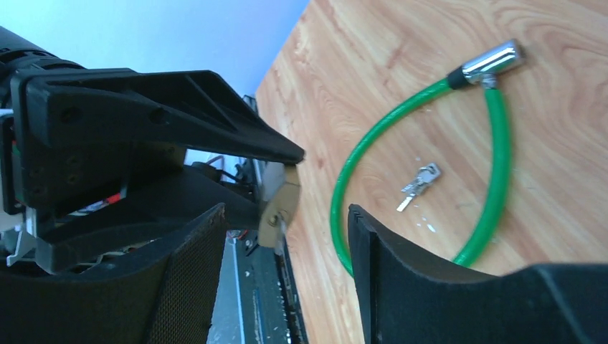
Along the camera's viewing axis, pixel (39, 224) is 14.3 centimeters out.
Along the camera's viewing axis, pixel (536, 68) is 23.8 centimeters out.
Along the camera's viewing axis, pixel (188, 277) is 9.3 centimeters out.
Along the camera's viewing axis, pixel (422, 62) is 33.4 centimeters out.
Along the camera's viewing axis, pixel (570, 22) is 22.7 centimeters out.
